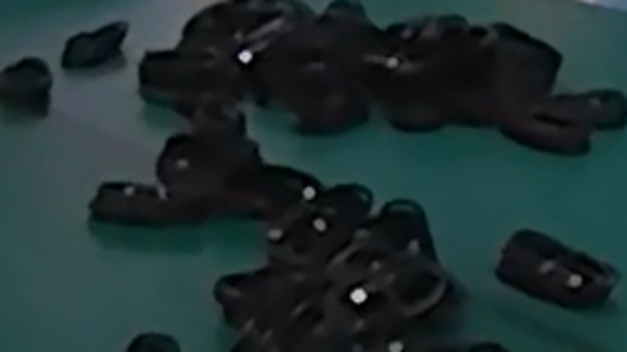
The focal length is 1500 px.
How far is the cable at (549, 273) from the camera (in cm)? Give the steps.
Opposite edges: (502, 248), (609, 298)
Physical size ≈ 7.3 cm
Size in pixels = √((609 − 502)² + (298 − 248)²) = 118 px
Depth = focal length × physical size ÷ size in pixels = 1500 × 7.3 ÷ 118 = 92.8 cm
